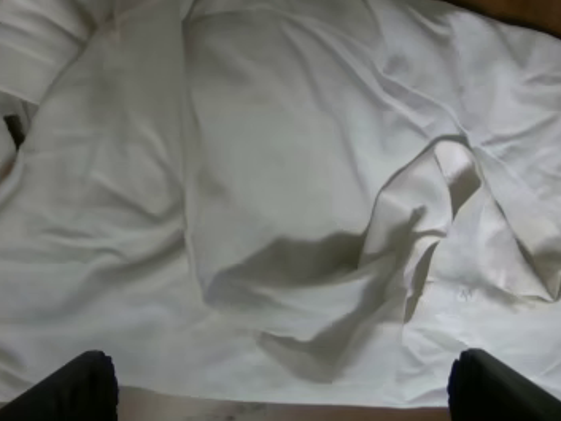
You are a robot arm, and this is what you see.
1. How far across, left or right, is the garment at pixel <339, 186> from the jaws?
right 2.1 cm
2. Robot, how far forward along the gripper's pointing direction is the garment at pixel <339, 186> from your fingertips?
10.8 cm
